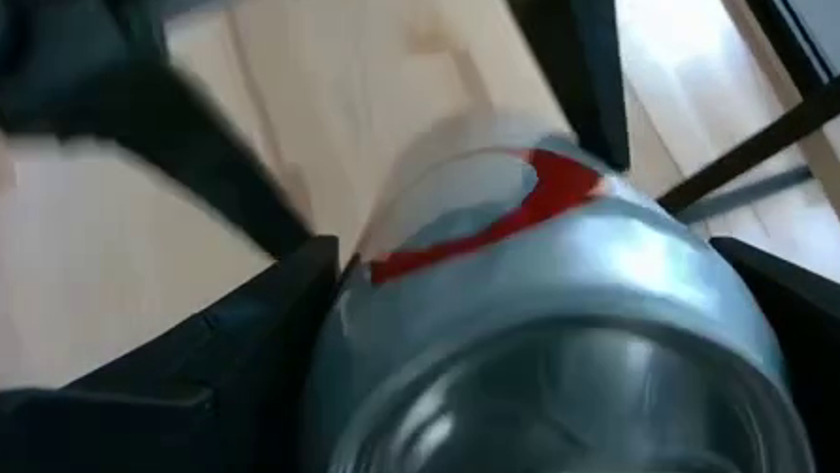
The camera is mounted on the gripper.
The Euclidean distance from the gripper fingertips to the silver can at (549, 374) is 4.3 cm.
